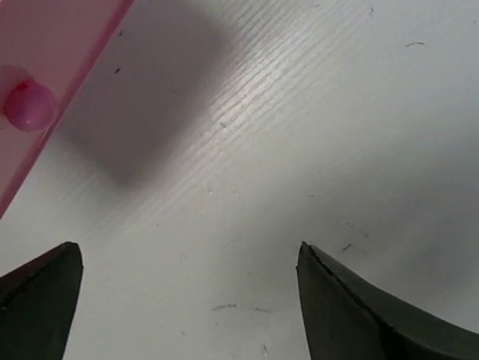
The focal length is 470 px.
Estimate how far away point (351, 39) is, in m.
0.25
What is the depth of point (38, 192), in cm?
31.1
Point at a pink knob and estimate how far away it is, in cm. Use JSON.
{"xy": [31, 108], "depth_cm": 17.0}
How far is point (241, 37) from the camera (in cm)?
26.5
